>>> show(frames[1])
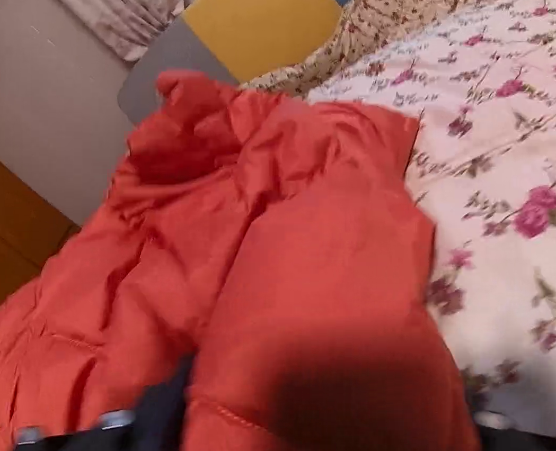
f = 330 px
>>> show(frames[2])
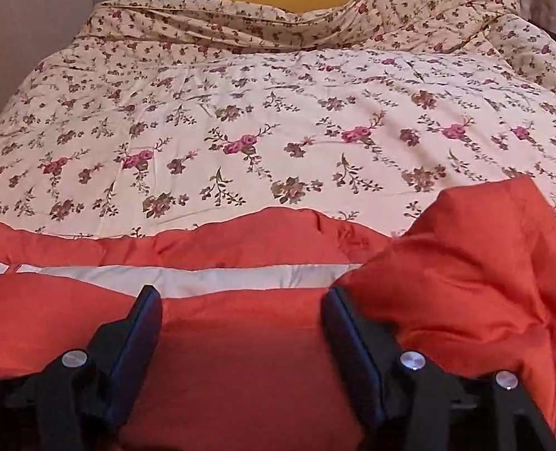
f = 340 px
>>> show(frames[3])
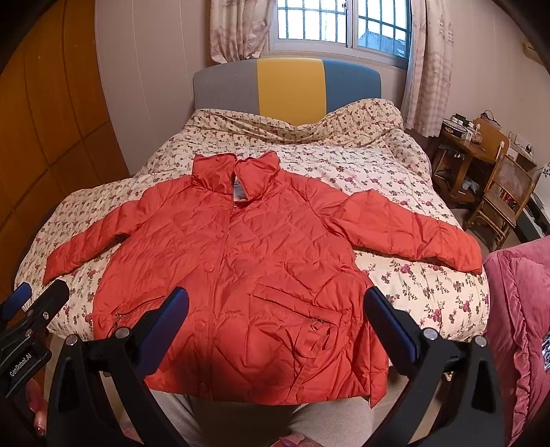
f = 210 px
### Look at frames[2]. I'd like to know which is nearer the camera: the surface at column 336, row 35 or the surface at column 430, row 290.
the surface at column 430, row 290

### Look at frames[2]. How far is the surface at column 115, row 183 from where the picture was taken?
27 centimeters

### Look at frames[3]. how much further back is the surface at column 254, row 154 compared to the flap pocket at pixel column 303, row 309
51 centimeters

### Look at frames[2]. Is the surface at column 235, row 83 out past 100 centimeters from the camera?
no

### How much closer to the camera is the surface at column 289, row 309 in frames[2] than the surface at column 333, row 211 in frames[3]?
31 centimeters

